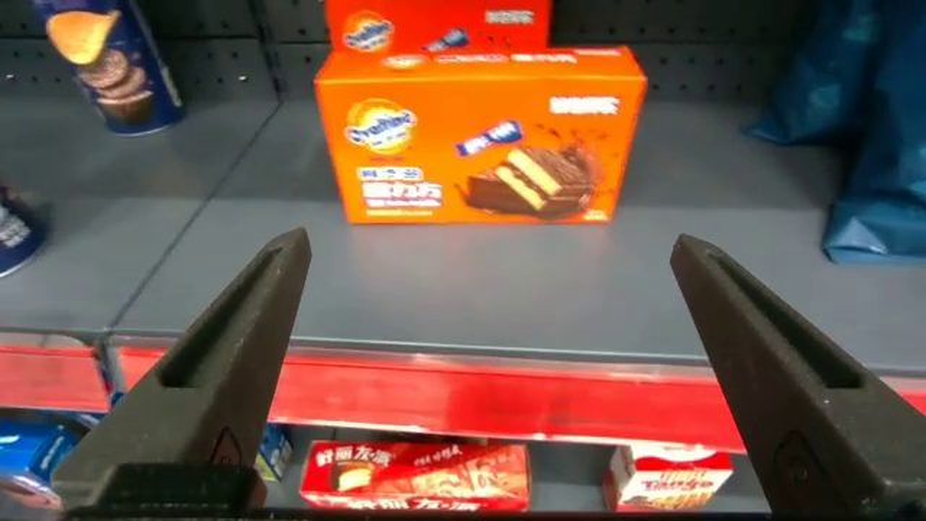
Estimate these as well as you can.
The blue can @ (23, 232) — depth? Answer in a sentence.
The blue can @ (23, 232) appears at a camera distance of 296 millimetres.
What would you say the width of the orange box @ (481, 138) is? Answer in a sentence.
The width of the orange box @ (481, 138) is 98 millimetres.
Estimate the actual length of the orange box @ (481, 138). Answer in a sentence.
The real-world length of the orange box @ (481, 138) comes to approximately 168 millimetres.
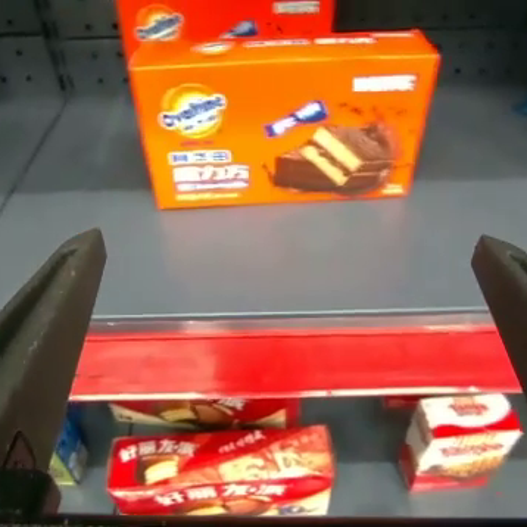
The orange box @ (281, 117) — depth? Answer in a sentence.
The orange box @ (281, 117) appears at a camera distance of 280 millimetres.
